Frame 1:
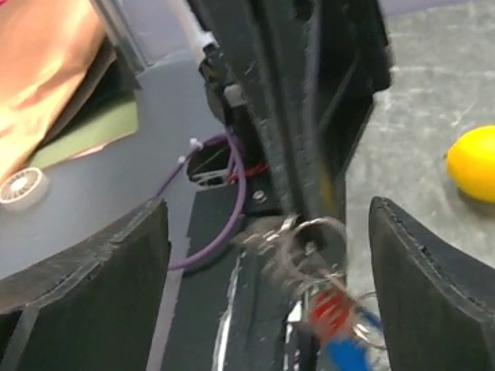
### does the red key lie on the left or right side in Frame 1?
right

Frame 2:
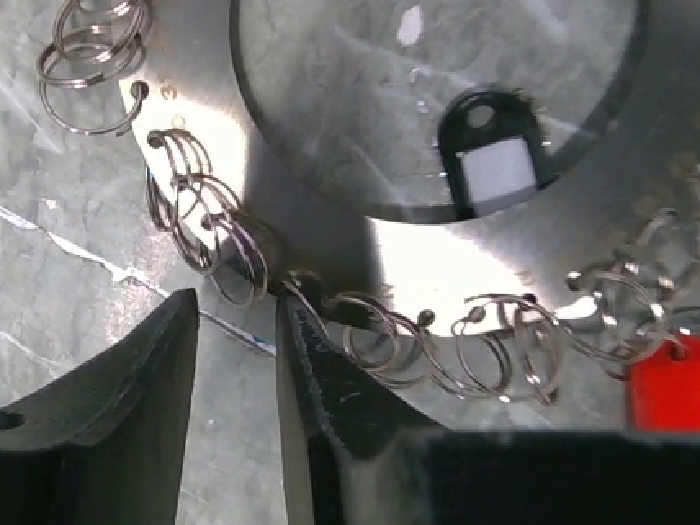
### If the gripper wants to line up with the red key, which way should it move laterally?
right

